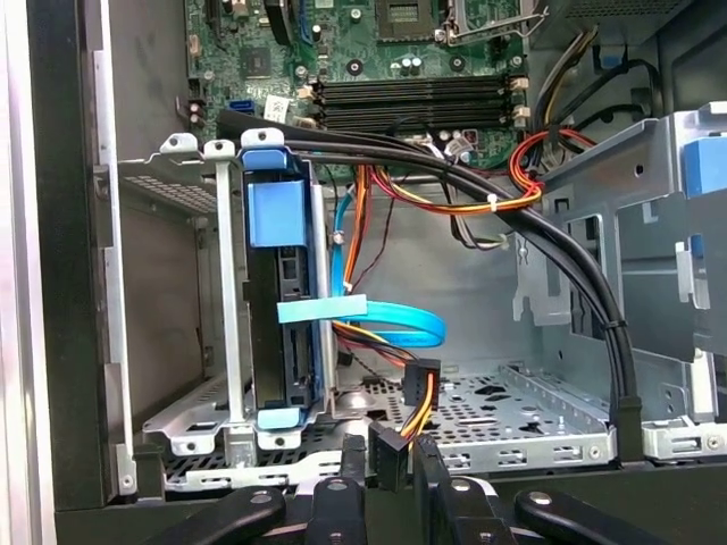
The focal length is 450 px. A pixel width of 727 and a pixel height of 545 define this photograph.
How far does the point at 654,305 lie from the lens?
0.204 metres

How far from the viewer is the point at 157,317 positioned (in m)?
0.257

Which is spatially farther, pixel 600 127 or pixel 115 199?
pixel 600 127

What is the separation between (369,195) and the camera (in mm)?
271

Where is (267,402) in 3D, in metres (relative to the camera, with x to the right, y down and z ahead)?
(-0.040, 0.052, 0.185)

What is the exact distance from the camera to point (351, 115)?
0.322 metres

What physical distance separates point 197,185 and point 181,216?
0.256 feet

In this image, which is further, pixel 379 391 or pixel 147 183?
pixel 379 391

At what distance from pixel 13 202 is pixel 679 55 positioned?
0.504 meters

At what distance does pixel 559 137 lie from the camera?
313mm

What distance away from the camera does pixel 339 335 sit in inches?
9.39

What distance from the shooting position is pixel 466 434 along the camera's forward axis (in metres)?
0.213

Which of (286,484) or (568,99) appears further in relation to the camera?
(568,99)

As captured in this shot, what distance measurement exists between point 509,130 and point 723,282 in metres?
0.200

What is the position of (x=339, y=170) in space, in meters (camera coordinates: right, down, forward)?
(-0.018, -0.077, 0.328)

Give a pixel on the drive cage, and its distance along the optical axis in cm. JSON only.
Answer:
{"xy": [228, 342], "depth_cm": 18.6}

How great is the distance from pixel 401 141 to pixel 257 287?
5.48 inches

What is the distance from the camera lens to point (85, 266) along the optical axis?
16.5 cm
